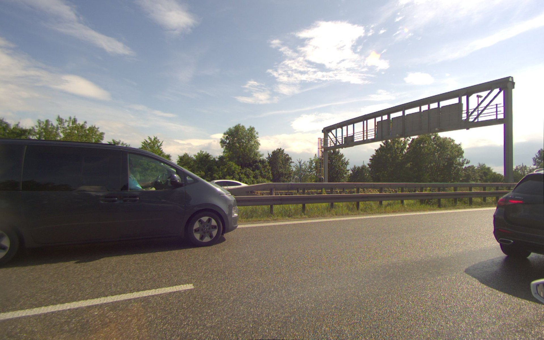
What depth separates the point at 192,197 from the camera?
5.54m

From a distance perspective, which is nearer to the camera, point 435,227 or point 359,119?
point 435,227

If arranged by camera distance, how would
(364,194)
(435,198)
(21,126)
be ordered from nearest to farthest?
1. (364,194)
2. (435,198)
3. (21,126)

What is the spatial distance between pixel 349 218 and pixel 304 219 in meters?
1.59

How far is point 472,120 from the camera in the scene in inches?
799

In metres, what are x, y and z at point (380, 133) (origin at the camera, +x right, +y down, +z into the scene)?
(11.02, -3.89, 28.84)

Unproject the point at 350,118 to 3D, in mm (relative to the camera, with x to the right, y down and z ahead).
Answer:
(8734, -5860, 31811)

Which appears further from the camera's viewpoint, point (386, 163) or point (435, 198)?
point (386, 163)

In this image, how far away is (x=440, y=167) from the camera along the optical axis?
5307 centimetres

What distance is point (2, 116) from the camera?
26227mm

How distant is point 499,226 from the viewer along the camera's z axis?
15.2 ft

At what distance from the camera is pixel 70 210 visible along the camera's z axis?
465 centimetres

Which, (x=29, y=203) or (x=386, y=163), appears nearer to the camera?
(x=29, y=203)

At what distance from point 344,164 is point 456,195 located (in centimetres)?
3997

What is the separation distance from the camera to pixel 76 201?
468cm

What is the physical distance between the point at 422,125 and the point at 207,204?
80.5 feet

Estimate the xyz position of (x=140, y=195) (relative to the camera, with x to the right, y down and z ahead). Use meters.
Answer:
(-2.45, 0.41, 5.14)

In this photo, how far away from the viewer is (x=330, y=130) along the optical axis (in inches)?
1438

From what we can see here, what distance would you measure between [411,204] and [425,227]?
5062 millimetres

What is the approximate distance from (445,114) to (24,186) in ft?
86.8

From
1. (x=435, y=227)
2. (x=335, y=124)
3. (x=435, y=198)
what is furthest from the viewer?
(x=335, y=124)

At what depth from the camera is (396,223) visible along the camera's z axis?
8.26m

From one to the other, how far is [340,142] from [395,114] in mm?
7176
